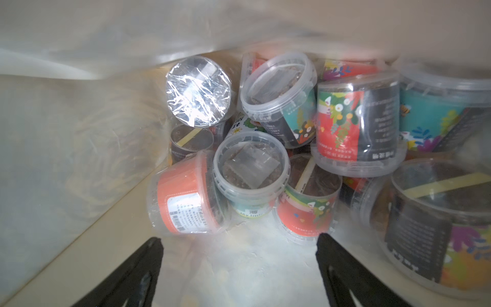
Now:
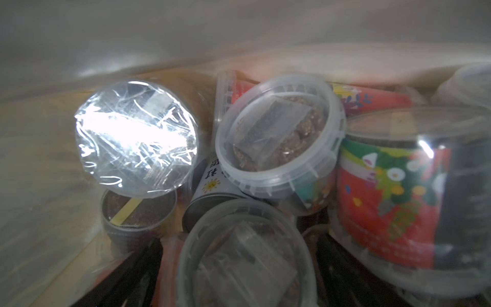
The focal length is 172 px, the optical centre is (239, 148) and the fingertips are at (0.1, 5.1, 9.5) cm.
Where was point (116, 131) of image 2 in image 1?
[186, 86]
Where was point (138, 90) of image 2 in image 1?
[199, 62]
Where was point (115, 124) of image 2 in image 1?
[186, 82]
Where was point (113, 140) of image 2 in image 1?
[184, 91]
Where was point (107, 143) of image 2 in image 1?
[181, 93]
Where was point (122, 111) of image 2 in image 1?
[190, 74]
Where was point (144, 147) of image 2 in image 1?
[200, 96]
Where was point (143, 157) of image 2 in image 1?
[200, 102]
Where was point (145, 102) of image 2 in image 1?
[202, 69]
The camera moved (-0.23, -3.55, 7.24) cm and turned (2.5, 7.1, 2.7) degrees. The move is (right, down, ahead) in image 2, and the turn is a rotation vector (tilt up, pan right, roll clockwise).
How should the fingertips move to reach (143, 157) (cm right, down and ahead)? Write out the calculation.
Match in image 1: (200, 102)
Lens distortion: small, but non-square pixels can throw off triangulation
Depth ≈ 10.6 cm
Right of the camera = (x - centre x) · depth / focal length = (143 - 239) · 10.6 / 172 = -5.9 cm
Down from the camera = (y - centre y) · depth / focal length = (157 - 148) · 10.6 / 172 = 0.6 cm
From the fingertips = (right, down, depth) - fingertips = (-5.9, 0.6, 10.6) - (0.1, 5.1, 9.5) = (-6.0, -4.5, 1.1) cm
Would closing now pinch that exact spot? no
